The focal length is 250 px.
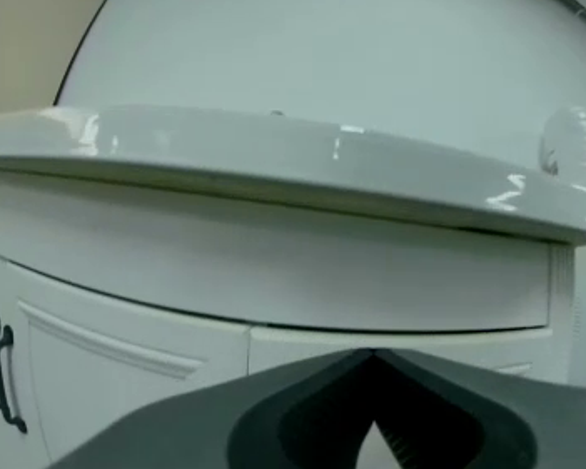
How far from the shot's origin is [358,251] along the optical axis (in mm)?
197

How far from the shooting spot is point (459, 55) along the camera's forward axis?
0.68 metres

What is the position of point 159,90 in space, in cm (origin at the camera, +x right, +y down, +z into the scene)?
(-45.4, -44.7, 74.9)

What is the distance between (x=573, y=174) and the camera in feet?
1.51

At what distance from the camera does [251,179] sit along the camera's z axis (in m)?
0.16

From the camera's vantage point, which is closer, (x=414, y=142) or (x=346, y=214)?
(x=414, y=142)

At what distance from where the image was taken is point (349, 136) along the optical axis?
15.6 centimetres

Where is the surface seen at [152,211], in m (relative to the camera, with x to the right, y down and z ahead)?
(-0.118, -0.018, 0.210)

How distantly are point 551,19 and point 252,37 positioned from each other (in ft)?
5.82

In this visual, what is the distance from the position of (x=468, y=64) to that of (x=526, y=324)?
38.91 inches

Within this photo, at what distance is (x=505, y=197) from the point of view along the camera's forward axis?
141 millimetres

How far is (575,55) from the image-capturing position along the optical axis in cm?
64.3

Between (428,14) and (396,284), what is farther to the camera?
(428,14)

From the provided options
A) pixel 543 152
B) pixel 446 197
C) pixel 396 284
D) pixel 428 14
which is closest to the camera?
pixel 446 197

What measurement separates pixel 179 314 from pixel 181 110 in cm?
15.0

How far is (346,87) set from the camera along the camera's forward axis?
27.24 inches

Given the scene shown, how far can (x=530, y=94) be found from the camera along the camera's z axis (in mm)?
642

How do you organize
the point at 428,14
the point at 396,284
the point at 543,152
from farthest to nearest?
the point at 428,14 > the point at 543,152 > the point at 396,284

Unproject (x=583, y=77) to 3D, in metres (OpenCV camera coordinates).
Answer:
(1.499, -0.882, 0.626)

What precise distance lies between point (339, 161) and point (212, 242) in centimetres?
11.7

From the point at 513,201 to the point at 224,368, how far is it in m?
0.26

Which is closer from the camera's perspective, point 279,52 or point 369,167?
point 369,167

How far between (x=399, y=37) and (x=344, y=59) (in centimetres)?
25.4
